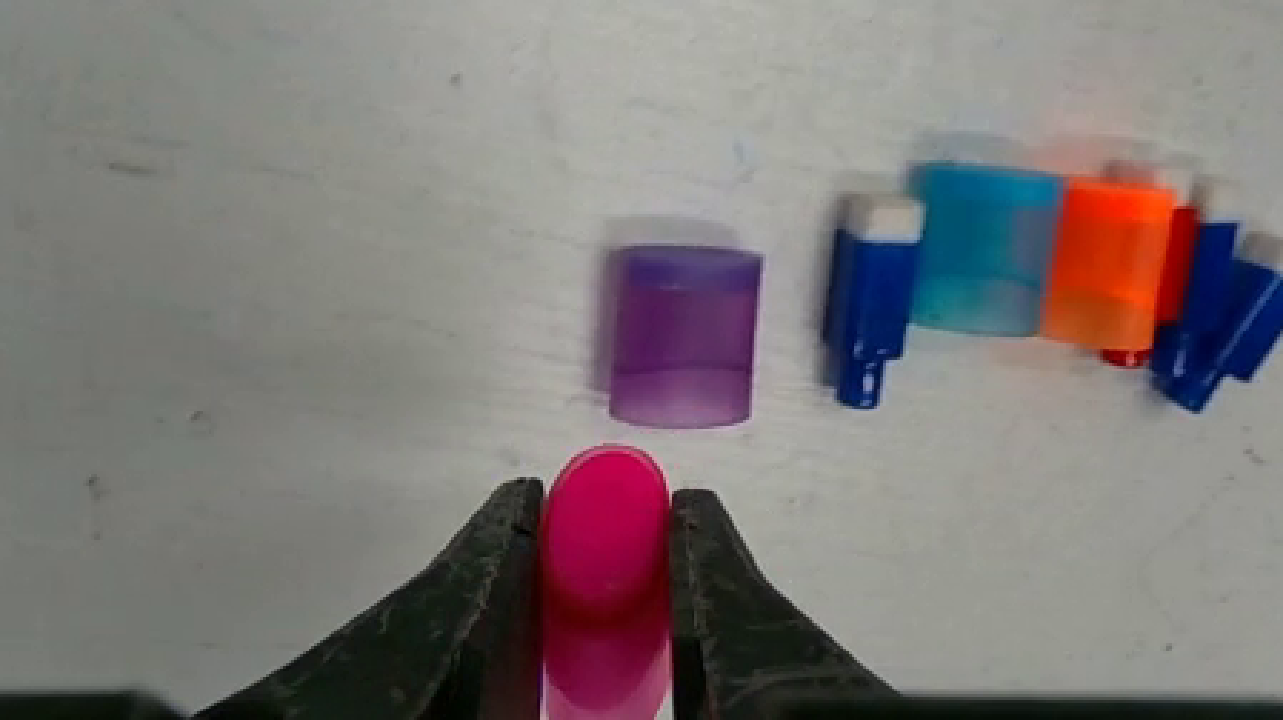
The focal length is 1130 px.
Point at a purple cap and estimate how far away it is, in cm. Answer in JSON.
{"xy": [684, 341], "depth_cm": 19.7}
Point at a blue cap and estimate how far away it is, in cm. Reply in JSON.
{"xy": [990, 235], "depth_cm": 20.8}
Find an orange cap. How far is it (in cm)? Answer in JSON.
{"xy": [1115, 221], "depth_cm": 20.8}
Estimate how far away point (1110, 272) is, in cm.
21.1
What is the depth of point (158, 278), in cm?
18.4
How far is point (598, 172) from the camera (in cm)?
19.8
